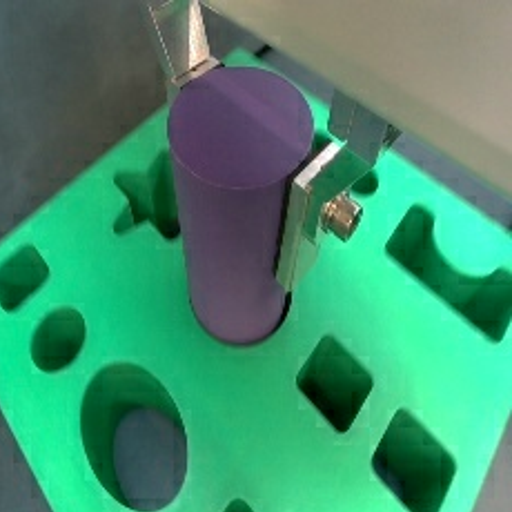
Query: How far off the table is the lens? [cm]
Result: 19.8
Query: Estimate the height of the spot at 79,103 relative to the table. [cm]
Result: 3.1
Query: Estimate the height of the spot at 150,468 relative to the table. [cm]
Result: 0.0
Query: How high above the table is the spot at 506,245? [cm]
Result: 4.9
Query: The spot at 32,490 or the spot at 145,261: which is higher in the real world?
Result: spot at 145,261
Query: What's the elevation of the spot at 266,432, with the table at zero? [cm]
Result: 4.8
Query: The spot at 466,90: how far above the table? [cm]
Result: 16.3
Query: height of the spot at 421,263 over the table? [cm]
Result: 3.2
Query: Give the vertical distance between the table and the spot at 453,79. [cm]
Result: 16.4
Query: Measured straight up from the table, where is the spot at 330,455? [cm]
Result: 4.8
